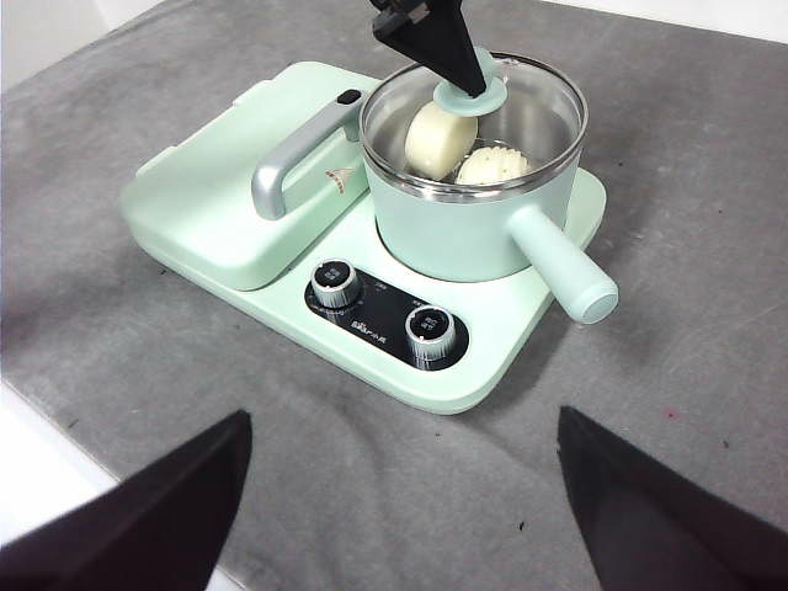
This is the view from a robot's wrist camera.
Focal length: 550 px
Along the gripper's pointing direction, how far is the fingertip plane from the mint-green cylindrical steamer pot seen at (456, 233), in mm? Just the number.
254
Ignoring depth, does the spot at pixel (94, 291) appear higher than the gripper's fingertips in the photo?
yes
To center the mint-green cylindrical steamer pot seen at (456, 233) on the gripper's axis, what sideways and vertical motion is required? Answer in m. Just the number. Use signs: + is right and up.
(0.034, -0.024)
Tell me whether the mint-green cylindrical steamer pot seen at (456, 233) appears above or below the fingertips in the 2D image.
above
